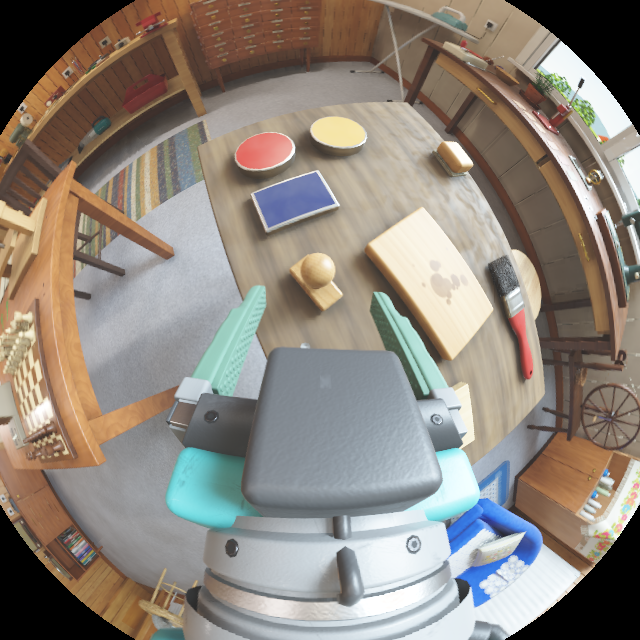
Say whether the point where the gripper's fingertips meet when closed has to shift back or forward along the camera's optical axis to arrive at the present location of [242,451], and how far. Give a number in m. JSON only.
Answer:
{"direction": "back", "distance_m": 0.121}

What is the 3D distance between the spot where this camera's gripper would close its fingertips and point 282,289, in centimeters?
10.2

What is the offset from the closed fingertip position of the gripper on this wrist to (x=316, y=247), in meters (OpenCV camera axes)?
(-0.004, -0.072, 0.095)

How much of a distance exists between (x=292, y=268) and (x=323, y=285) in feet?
0.209

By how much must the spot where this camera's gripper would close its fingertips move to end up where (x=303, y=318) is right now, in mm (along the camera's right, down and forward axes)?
(-18, 15, 89)

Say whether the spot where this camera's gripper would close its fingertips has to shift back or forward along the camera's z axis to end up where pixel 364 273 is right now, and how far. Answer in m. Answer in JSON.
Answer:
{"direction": "forward", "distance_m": 0.096}

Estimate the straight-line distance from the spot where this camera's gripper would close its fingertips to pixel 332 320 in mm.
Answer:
94

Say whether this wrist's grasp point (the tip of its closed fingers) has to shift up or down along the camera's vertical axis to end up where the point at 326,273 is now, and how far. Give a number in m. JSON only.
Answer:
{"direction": "up", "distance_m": 0.023}

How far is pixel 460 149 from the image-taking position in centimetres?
25.0

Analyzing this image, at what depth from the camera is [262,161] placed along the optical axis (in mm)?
245

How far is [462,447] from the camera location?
0.791ft

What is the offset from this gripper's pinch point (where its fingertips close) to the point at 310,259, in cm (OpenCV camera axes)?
(-0.7, -3.6, 1.9)

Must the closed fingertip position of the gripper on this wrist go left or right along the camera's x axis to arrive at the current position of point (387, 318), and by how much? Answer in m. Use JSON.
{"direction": "right", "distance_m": 0.042}

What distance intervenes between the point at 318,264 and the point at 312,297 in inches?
2.54

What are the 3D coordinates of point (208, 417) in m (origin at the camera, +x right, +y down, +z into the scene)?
(-0.032, 0.028, 0.053)

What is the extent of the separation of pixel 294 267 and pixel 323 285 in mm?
63

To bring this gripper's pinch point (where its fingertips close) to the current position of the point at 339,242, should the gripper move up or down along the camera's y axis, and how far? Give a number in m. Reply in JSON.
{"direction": "up", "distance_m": 0.080}

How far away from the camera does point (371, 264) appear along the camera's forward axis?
26.5 centimetres

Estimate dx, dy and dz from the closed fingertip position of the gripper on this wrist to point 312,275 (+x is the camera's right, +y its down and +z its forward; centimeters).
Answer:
(-0.6, -2.1, 1.9)

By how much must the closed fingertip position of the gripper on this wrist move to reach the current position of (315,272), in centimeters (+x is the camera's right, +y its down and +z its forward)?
(-0.3, -2.4, 1.7)
